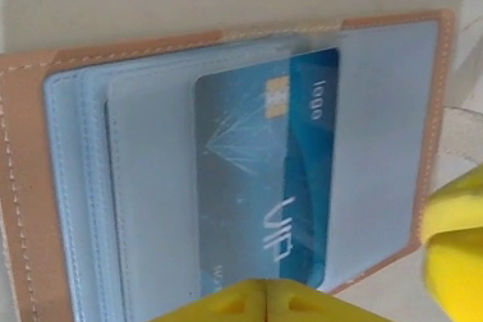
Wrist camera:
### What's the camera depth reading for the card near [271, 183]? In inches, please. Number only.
5.7

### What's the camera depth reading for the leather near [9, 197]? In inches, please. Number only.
4.4

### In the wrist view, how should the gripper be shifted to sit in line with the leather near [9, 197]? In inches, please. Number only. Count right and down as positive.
-2.3, -0.3

